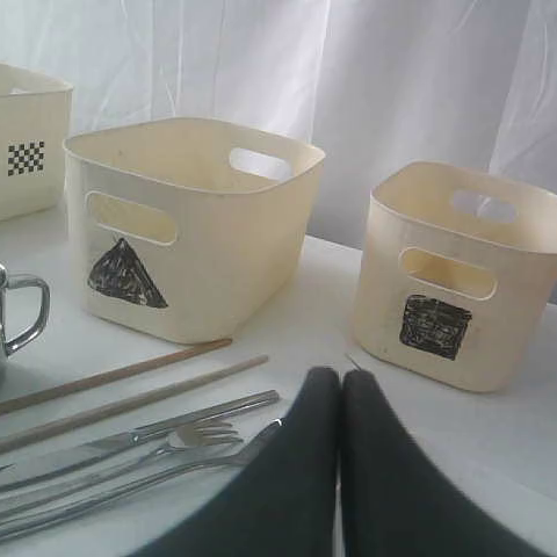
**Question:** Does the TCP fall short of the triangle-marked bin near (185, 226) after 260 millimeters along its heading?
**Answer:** yes

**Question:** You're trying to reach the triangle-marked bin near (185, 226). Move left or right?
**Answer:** Left, judging by the image.

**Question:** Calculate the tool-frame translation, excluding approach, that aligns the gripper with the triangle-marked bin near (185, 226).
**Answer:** It's 121 millimeters left and 64 millimeters down.

